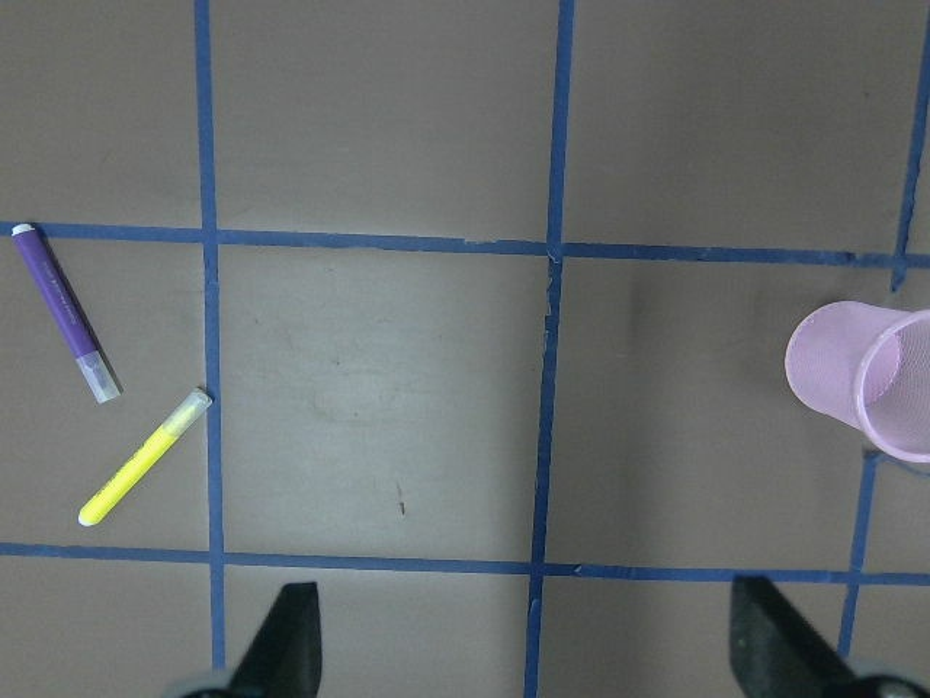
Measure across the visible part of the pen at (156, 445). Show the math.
Actual size ≈ 13.7 cm
Opposite edges: (81, 524), (206, 393)
Size in pixels = √((206 - 81)² + (524 - 393)²) = 181 px
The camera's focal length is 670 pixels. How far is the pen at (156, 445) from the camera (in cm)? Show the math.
Depth = focal length × actual size / size in pixels = 670 × 13.7 / 181 = 50.7 cm
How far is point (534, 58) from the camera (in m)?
0.450
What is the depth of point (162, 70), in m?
0.453
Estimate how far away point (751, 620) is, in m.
0.134
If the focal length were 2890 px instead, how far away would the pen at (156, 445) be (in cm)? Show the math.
Depth = focal length × actual size / size in pixels = 2890 × 13.7 / 181 = 218.7 cm
